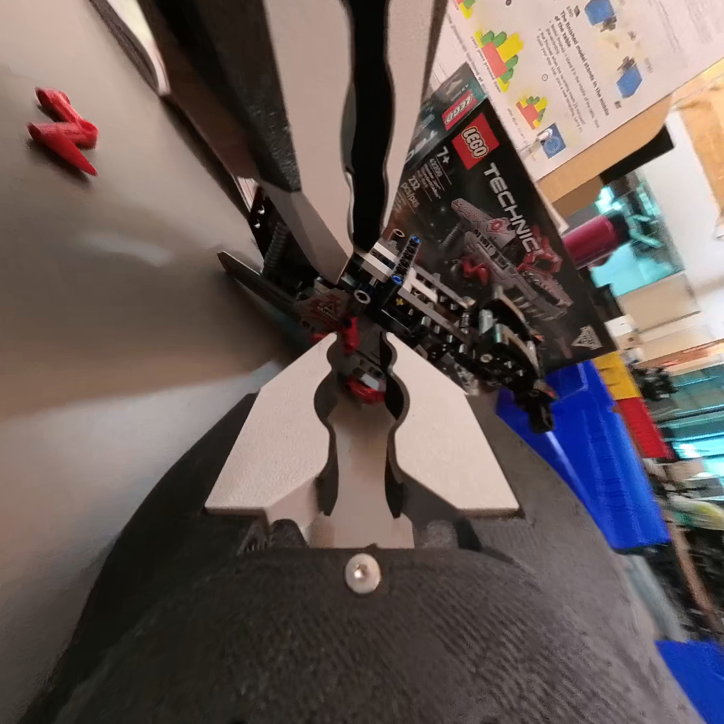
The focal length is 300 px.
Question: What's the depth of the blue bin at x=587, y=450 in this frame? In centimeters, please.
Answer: 48.9 cm

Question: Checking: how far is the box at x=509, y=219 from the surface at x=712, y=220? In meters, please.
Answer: 7.241 m

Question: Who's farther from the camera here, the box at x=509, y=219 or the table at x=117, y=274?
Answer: the box

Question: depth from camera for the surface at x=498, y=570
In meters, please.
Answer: 0.050 m

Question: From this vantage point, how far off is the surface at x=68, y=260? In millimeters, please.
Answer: 116 mm

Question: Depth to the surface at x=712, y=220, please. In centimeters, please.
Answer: 473.0 cm

